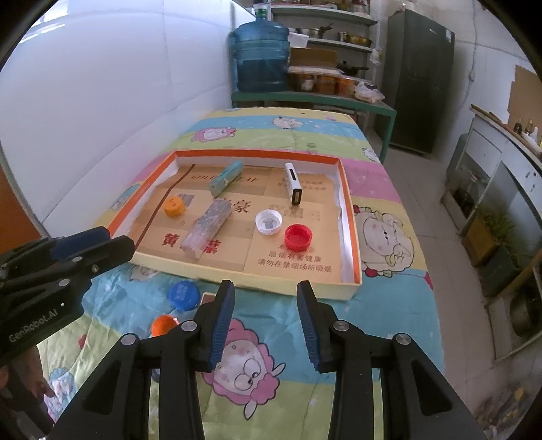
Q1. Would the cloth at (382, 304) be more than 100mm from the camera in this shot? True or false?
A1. true

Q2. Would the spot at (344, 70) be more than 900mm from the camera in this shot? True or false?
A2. true

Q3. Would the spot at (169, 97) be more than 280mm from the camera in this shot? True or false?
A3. true

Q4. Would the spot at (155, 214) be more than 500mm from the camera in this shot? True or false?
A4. false

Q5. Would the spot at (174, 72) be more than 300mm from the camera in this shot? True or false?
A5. true

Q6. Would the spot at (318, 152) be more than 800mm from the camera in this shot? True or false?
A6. false

